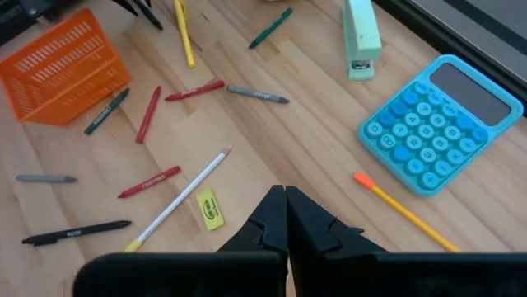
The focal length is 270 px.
Q1. Which way should the gripper move sideways to back away from the pale pencil seen at column 177, row 202, left or right, from the camera's view?
A1. Right.

Q2. Treated as a south-up map, would the orange-tipped pencil seen at column 403, row 211 lie to the south of the blue calculator?
A2. No.

Q3. If someone crossed the orange-tipped pencil seen at column 403, row 211 over to the gripper's opposite side, would it move left or right as seen by the camera?
A3. Left.

Q4. A cursor meant for the blue calculator was placed on the pale pencil seen at column 177, row 202 by mistake. Which direction, as seen in this photo, corrects it: right or left?
A4. Right.

Q5. Suppose the picture is rotated 270 degrees counterclockwise. Is the blue calculator then in the bottom or top half?
A5. Bottom.

Q6. If you number the objects in this photo along a horizontal line so that the yellow-green eraser gets a larger number than the orange-tipped pencil seen at column 403, row 211, do you start counting from the left or right?
A6. Right.

